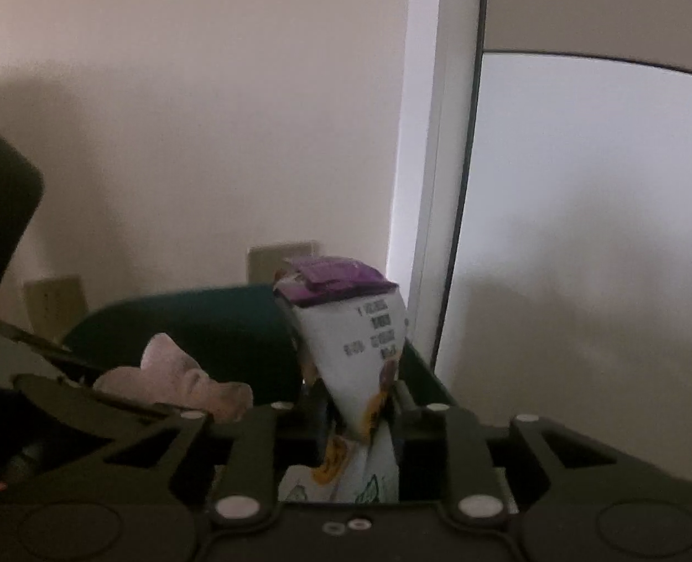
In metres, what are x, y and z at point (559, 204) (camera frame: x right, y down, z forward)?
(0.197, -0.072, 0.336)

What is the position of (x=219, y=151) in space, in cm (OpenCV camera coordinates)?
(-14.0, -14.3, 41.8)

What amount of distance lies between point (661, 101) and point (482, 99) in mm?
225

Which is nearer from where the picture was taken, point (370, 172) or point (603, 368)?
point (603, 368)

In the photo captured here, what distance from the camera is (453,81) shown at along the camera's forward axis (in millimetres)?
411

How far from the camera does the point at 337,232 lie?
508 millimetres

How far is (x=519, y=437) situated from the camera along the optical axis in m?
0.078

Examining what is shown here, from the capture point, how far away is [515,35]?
1.118 ft

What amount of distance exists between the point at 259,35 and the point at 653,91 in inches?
14.97

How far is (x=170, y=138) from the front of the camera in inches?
15.43

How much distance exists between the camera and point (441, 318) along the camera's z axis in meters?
0.559

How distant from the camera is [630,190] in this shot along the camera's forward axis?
259 mm

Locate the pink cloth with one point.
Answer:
(177,381)

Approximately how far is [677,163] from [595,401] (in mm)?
220

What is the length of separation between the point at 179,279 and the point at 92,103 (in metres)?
0.234

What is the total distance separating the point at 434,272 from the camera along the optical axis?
1.725 feet

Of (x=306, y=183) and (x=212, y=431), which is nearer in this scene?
(x=212, y=431)

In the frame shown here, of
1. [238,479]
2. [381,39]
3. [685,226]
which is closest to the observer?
[238,479]
